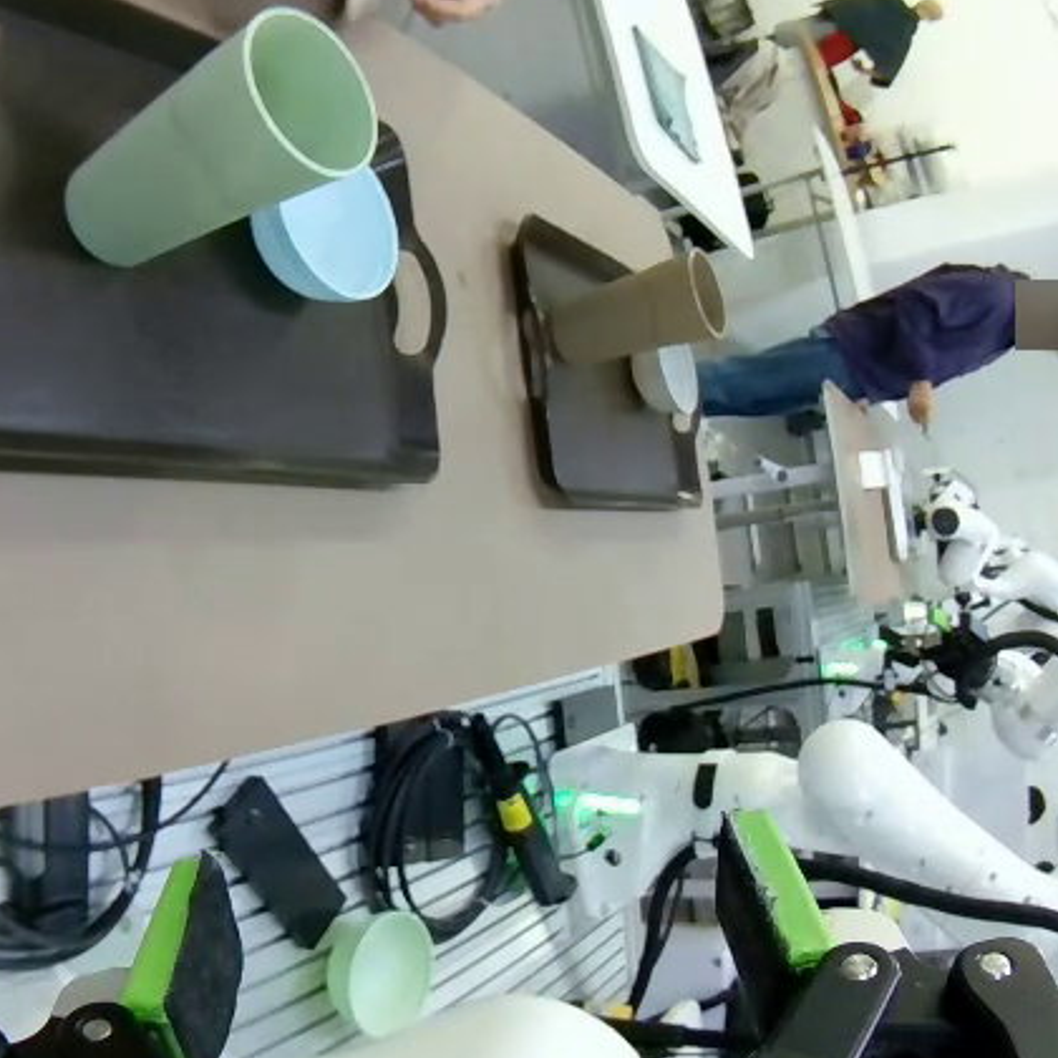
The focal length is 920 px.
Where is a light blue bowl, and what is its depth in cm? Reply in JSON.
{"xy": [328, 240], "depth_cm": 54.3}
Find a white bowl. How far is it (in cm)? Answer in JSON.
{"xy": [676, 379], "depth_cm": 101.7}
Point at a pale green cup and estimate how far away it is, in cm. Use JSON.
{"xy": [260, 157], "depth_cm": 37.2}
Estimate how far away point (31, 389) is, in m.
0.43
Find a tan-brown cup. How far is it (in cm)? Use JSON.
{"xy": [663, 303], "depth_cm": 80.7}
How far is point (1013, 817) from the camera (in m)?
2.28
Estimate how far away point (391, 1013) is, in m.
0.71
